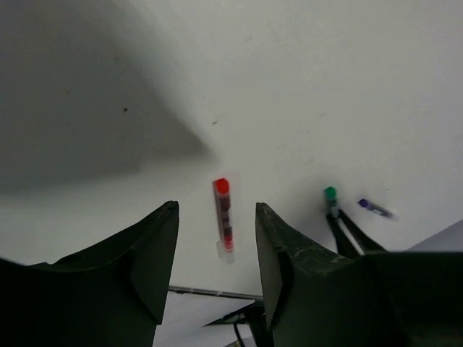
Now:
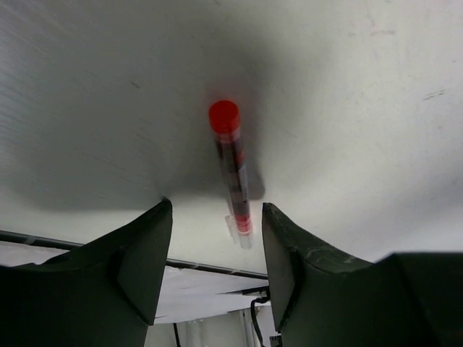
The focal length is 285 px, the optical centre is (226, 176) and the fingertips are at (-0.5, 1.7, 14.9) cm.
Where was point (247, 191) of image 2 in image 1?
[232, 220]
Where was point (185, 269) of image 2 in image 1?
[183, 294]
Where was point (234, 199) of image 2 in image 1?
[224, 226]
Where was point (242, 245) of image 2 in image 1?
[228, 261]
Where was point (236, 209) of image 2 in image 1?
[225, 232]
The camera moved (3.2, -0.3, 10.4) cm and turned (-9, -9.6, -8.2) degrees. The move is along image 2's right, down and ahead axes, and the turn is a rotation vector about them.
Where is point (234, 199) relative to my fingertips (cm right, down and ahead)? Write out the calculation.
Match in image 1: (224, 226)
Lens distortion: small
With the camera's turn undone = (224, 226) rotated by (9, 9.6, 8.2) degrees = (268, 184)
Disparity in x = 268 - 234 = 34 px
Pixels from centre = 268 - 226 = 42 px
Depth = (focal length * move right - pixels from centre * move ahead) / disparity = (285 * 3.2 - 42 * 10.4) / 34 = (912 - 436.8) / 34 = 475.2 / 34 = 14.0 cm
Right of the camera = (x - centre x) * depth / focal length = (234 - 226) * 14.0 / 285 = 0.4 cm
Down from the camera = (y - centre y) * depth / focal length = (199 - 176) * 14.0 / 285 = 1.1 cm
Offset = (right, down, depth) - fingertips = (0.4, 1.1, 14.0) - (-0.5, 1.7, 14.9) = (0.9, -0.6, -0.9) cm
Would closing now pinch that exact spot? maybe
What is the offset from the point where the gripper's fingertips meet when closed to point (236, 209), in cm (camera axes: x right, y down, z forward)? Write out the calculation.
Match in image 1: (225, 232)
Lens distortion: small
With the camera's turn undone = (225, 232) rotated by (9, 9.6, 8.2) degrees = (268, 190)
Disparity in x = 268 - 236 = 32 px
Pixels from centre = 268 - 226 = 42 px
Depth = (focal length * move right - pixels from centre * move ahead) / disparity = (285 * 3.2 - 42 * 10.4) / 32 = (912 - 436.8) / 32 = 475.2 / 32 = 14.8 cm
Right of the camera = (x - centre x) * depth / focal length = (236 - 226) * 14.8 / 285 = 0.5 cm
Down from the camera = (y - centre y) * depth / focal length = (209 - 176) * 14.8 / 285 = 1.7 cm
Offset = (right, down, depth) - fingertips = (0.5, 1.7, 14.8) - (-0.5, 1.7, 14.9) = (1.0, 0.0, -0.1) cm
Would closing now pinch that exact spot? yes
